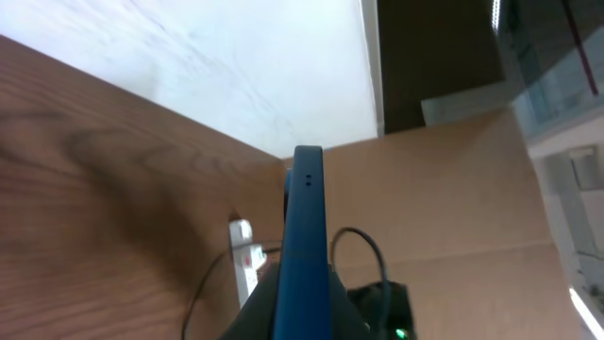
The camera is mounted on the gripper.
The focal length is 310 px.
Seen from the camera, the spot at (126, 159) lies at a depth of 43.4 cm.
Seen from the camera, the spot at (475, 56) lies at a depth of 89.5 cm.
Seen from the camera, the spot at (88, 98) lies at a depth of 39.2 cm.
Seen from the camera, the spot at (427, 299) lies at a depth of 92.3 cm.
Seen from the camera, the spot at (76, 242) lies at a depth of 34.1 cm.
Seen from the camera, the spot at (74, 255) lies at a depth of 33.5 cm.
